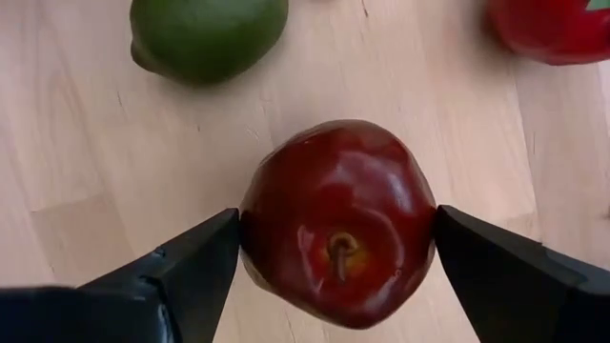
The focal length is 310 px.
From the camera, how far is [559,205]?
0.562ft

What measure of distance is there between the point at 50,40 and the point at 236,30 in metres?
0.107

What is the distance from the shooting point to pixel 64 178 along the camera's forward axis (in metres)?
0.164

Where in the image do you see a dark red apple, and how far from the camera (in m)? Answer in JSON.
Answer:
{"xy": [333, 191], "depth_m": 0.094}

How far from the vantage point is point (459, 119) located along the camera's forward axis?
0.536 feet

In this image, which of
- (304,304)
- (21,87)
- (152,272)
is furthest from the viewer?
(21,87)

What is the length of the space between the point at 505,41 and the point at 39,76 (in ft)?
0.765

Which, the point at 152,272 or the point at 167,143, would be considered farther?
the point at 167,143

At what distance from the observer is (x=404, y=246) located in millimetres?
94

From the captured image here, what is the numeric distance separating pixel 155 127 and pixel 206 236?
10.2 centimetres

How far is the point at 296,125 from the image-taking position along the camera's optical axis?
162 mm

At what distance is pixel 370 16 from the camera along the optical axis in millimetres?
155

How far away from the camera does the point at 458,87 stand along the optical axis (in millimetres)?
161

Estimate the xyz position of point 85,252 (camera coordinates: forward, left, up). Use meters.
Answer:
(0.170, 0.121, -0.044)

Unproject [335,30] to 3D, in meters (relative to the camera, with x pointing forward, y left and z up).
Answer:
(0.156, -0.016, 0.071)

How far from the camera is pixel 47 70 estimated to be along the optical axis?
0.511 feet

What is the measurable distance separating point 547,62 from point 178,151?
18.4cm

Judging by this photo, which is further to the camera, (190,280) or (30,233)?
(30,233)
